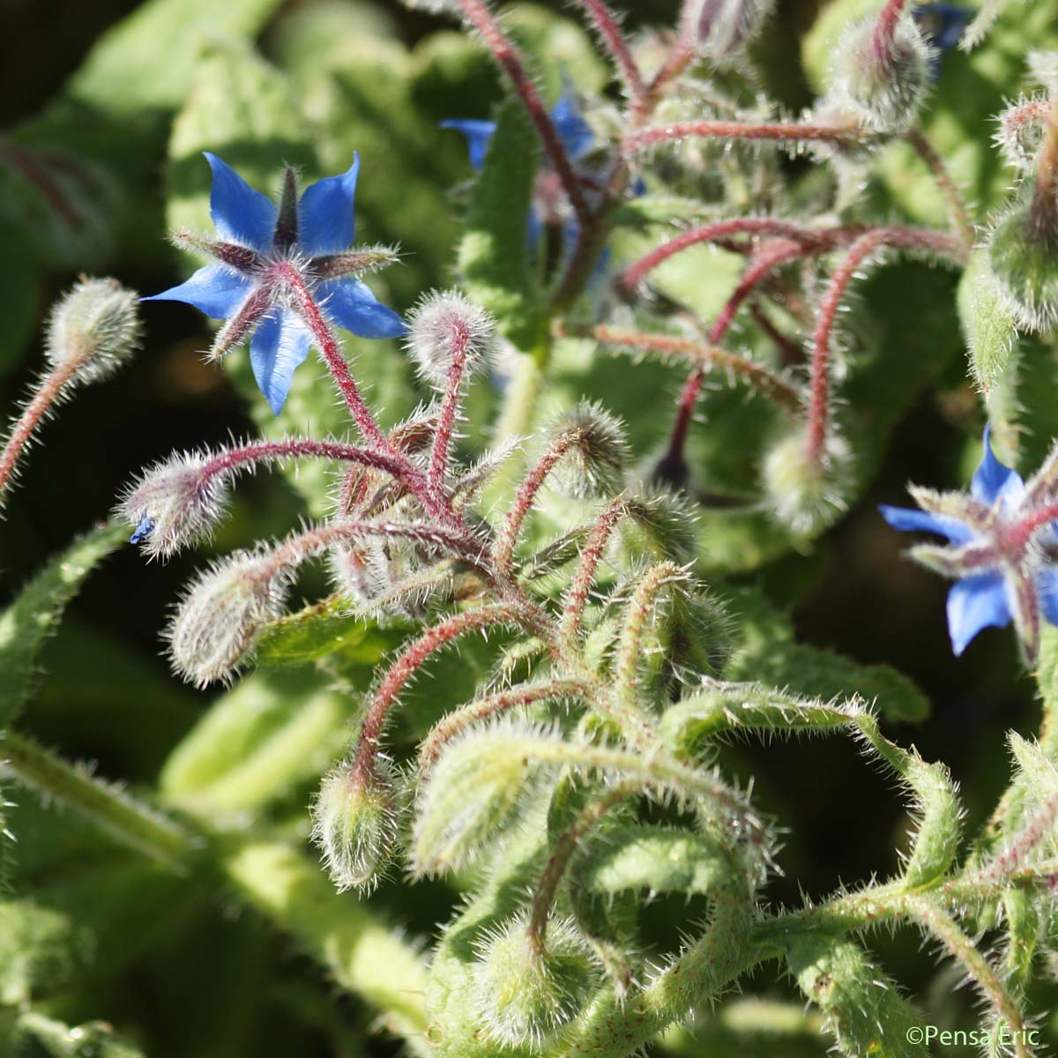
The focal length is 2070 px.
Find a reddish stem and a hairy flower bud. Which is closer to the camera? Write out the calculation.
Reddish stem: at (741, 132), depth ≈ 21.5 cm
Hairy flower bud: at (470, 797), depth ≈ 17.2 cm
Comparison: 17.2 < 21.5
Answer: hairy flower bud
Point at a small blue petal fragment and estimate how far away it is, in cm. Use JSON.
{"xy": [210, 291], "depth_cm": 20.5}
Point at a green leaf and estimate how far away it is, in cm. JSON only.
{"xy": [504, 231], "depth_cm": 23.2}
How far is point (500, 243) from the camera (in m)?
0.232
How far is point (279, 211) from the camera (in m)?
0.209
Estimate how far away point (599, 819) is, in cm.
17.9
